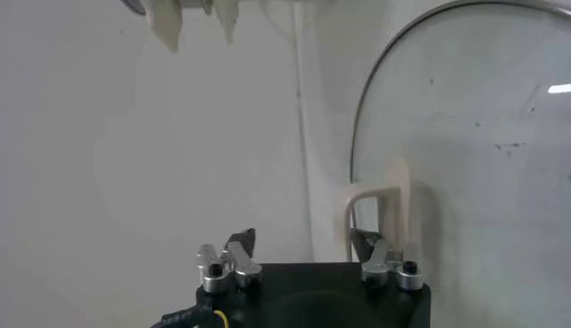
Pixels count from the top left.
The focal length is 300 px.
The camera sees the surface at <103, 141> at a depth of 55 cm.
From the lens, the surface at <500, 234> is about 16 cm away.
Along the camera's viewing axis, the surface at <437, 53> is 19 cm out.
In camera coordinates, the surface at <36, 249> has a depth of 56 cm.
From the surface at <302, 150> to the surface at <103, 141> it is 39 cm.
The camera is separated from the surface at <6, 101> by 52 cm.
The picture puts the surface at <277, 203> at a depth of 64 cm.
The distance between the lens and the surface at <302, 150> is 63 cm.
